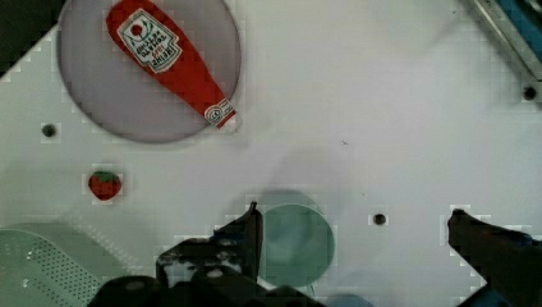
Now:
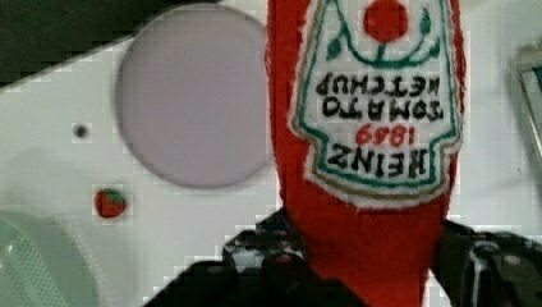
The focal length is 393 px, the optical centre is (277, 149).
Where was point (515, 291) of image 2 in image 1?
on the gripper
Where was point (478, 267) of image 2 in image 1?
on the gripper
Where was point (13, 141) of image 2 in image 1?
out of view
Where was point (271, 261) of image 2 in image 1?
on the gripper
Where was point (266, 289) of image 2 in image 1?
on the gripper
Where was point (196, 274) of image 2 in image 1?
on the gripper
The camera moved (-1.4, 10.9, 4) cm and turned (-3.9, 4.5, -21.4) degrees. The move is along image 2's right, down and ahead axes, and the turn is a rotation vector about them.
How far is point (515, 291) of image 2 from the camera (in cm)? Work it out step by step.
Same point in image 1: it moves with the camera, so can't triangulate
Estimated depth ≈ 8.7 cm
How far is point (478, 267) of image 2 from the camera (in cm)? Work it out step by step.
Same point in image 1: it moves with the camera, so can't triangulate
Estimated depth ≈ 11.7 cm
